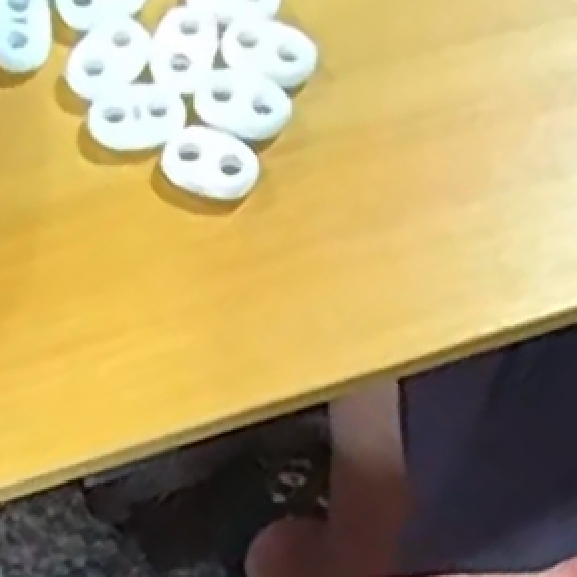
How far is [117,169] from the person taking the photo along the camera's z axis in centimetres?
29.7

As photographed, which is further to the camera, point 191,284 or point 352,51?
point 352,51

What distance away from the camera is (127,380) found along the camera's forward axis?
0.274 meters

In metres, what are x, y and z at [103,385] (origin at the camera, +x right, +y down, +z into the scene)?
(-0.040, 0.021, 0.274)

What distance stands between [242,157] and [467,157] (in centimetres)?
5.4

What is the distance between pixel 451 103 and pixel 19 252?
0.357ft

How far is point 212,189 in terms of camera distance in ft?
0.960

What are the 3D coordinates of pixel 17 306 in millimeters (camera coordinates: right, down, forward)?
(-61, 4, 282)

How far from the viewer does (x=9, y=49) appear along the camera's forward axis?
30.4 centimetres

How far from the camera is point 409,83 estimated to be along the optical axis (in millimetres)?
312

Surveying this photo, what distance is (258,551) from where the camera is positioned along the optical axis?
73.5 centimetres

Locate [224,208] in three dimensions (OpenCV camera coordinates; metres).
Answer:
(-0.015, -0.018, 0.295)

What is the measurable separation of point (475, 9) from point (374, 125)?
43 mm

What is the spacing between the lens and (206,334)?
0.915 feet

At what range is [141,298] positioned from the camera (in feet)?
0.929

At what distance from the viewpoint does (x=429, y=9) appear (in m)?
0.321

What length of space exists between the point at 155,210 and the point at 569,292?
0.315ft

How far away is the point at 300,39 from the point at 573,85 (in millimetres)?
67

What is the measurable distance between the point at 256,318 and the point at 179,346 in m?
0.018
